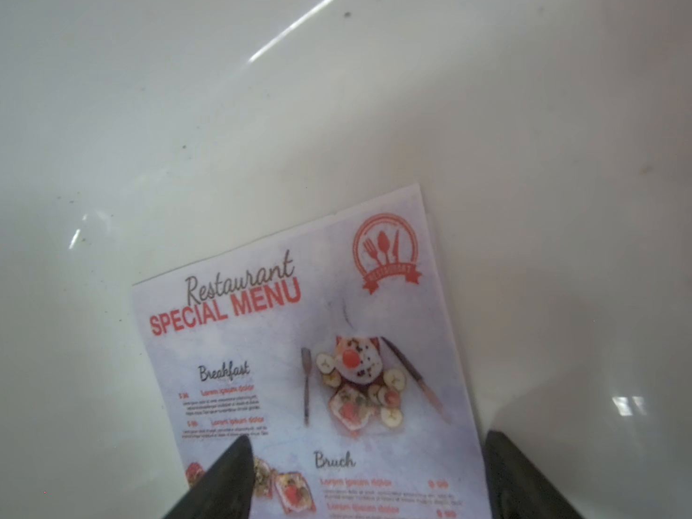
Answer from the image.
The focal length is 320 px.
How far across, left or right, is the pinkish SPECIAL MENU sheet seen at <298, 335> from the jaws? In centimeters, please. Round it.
The TCP must translate sideways to align with the pinkish SPECIAL MENU sheet seen at <298, 335>, by 3 centimeters left.

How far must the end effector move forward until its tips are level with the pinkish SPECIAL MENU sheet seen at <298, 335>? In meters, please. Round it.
Depth-wise, along the approach, the pinkish SPECIAL MENU sheet seen at <298, 335> lies in front of the fingers by 0.03 meters.

